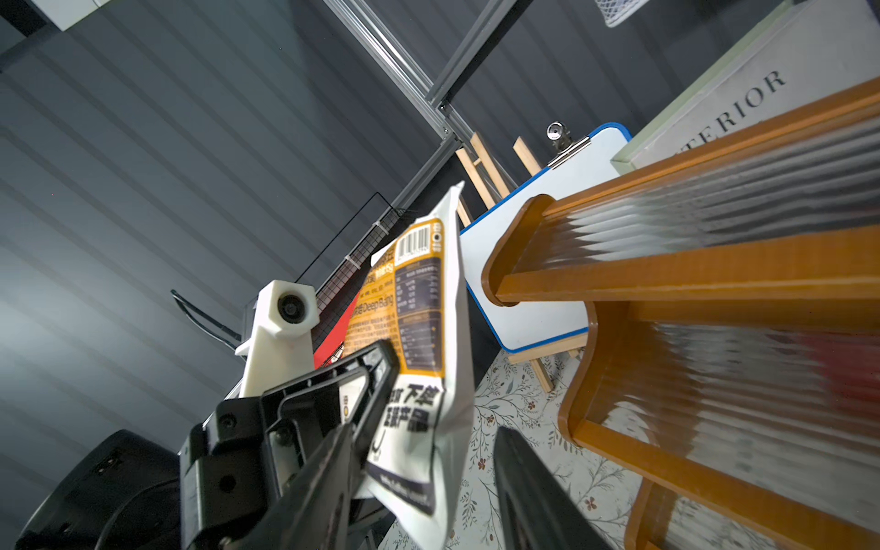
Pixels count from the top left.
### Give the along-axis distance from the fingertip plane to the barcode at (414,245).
39 millimetres

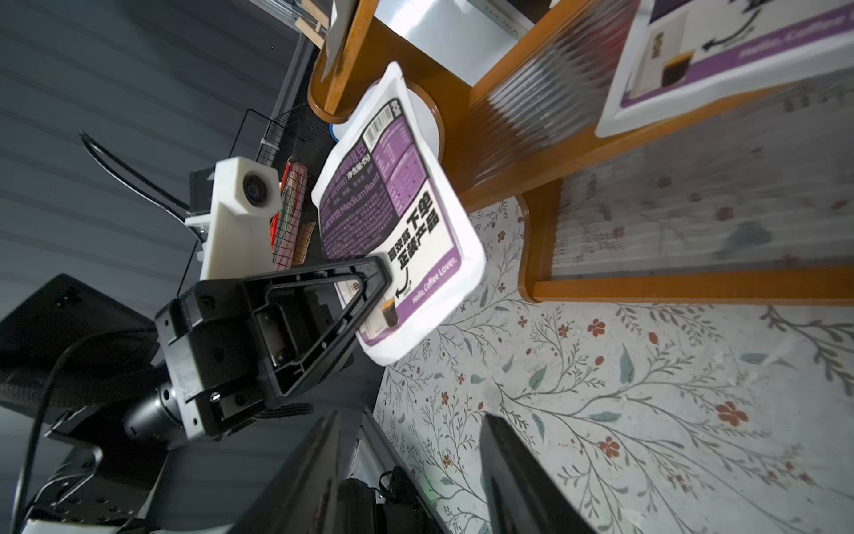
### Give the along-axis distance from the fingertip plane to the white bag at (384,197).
79 millimetres

